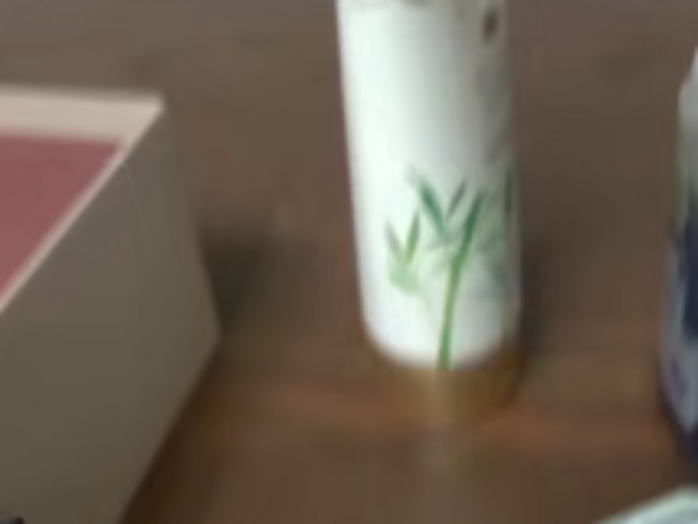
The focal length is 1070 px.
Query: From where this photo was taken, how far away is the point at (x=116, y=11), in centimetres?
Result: about 60.7 centimetres
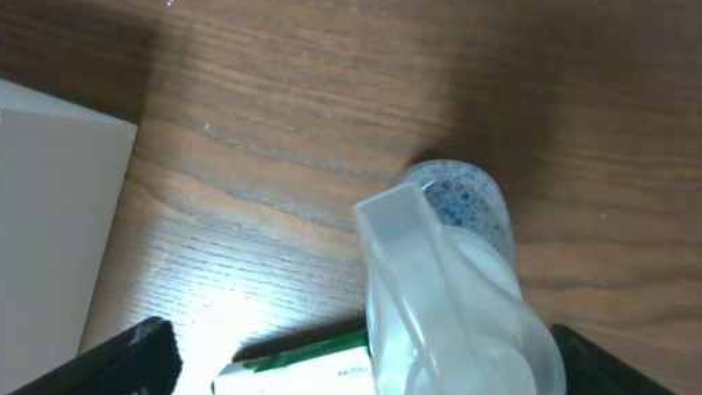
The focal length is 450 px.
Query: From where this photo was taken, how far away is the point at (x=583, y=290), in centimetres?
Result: about 23.6 centimetres
